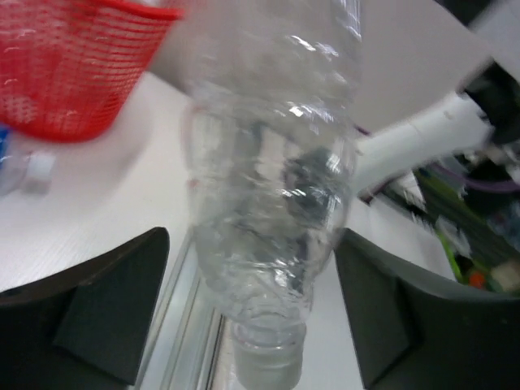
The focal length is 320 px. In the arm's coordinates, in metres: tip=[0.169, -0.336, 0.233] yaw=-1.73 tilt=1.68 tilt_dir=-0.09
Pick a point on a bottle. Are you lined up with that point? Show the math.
Bottle: at (26, 171)
Spot straight below the gripper: (120, 378)
Offset right in the image: about -0.159 m
Offset up in the image: about 0.161 m
Image right, in the arm's axes = (cos(yaw), sin(yaw)) = (cos(-1.73), sin(-1.73)) = (-0.159, -0.987)
Image up, in the arm's axes = (-sin(yaw), cos(yaw)) = (0.987, -0.159)
Move = offset right * image right + offset up * image up = -0.159 * (-0.159, -0.987) + 0.161 * (0.987, -0.159) = (0.184, 0.131) m
Goal = tip + move = (0.169, -0.336) + (0.184, 0.131) = (0.353, -0.205) m
Distance to move = sqrt(0.184^2 + 0.131^2) = 0.226 m
Lined up (within 0.02 m)? 0.226 >= 0.02, so no
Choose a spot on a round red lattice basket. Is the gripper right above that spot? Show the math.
Round red lattice basket: at (75, 56)
Spot straight below the gripper: (120, 378)
Offset right in the image: about -0.167 m
Offset up in the image: about 0.264 m
Image right, in the arm's axes = (cos(yaw), sin(yaw)) = (cos(-1.73), sin(-1.73)) = (-0.159, -0.987)
Image up, in the arm's axes = (-sin(yaw), cos(yaw)) = (0.987, -0.159)
Move = offset right * image right + offset up * image up = -0.167 * (-0.159, -0.987) + 0.264 * (0.987, -0.159) = (0.287, 0.123) m
Goal = tip + move = (0.169, -0.336) + (0.287, 0.123) = (0.456, -0.213) m
Distance to move = sqrt(0.287^2 + 0.123^2) = 0.312 m
Lined up (within 0.02 m)? 0.312 >= 0.02, so no
